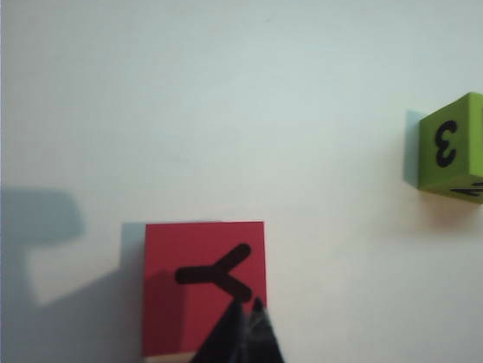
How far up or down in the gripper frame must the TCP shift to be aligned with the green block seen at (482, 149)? down 25 millimeters
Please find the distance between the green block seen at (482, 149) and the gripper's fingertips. ~180 millimeters
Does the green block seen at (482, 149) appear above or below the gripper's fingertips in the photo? above
